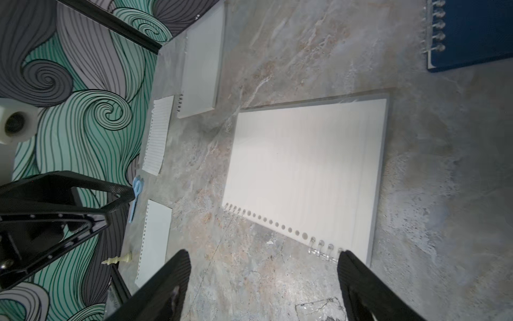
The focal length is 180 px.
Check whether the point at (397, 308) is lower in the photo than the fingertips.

yes

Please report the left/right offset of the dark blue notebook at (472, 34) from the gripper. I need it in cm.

right 17.1

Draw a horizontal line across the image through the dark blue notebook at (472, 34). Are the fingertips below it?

yes

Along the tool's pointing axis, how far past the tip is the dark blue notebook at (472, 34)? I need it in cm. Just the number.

11.1

